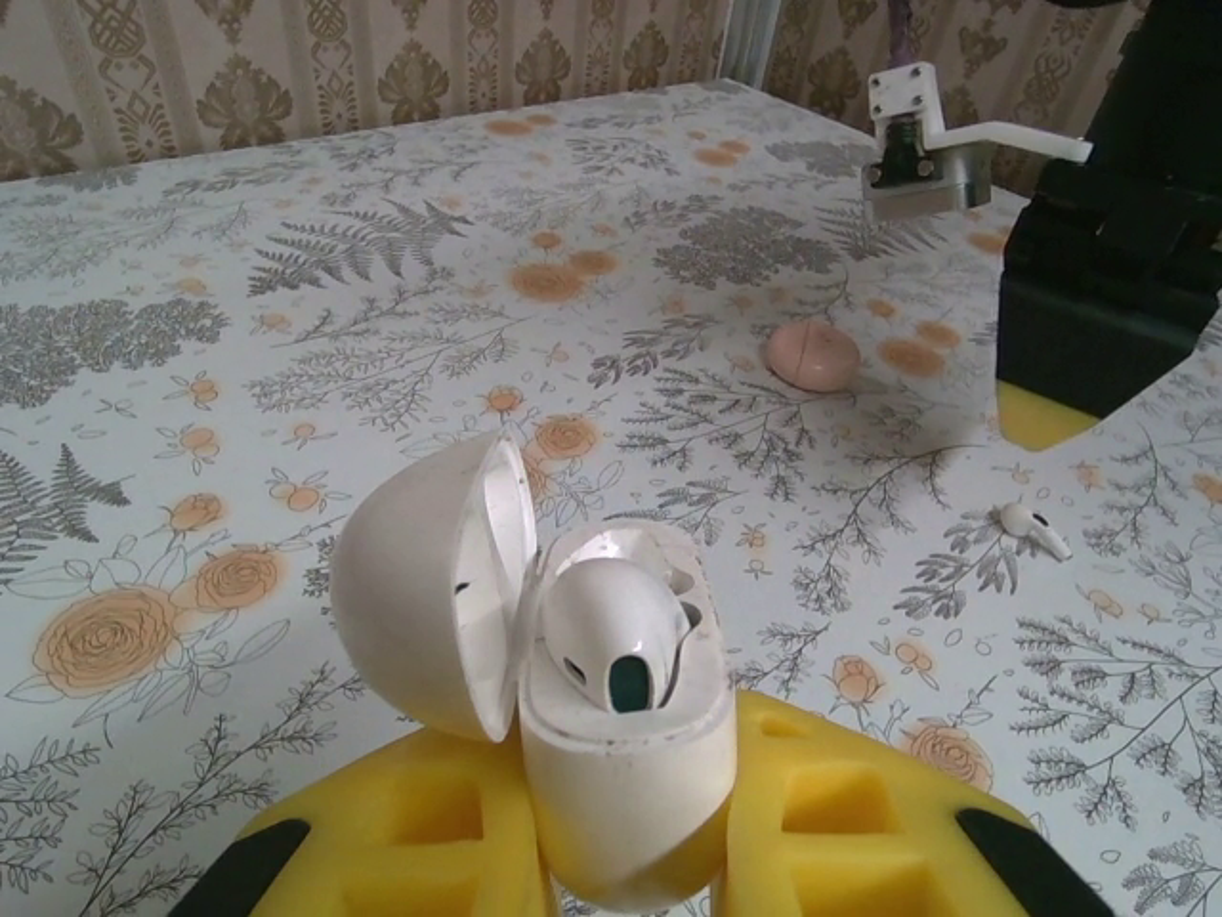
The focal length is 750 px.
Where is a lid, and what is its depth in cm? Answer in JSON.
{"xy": [434, 554], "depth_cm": 6.8}
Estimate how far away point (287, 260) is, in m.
0.43
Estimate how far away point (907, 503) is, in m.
0.34
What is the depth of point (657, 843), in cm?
6.5
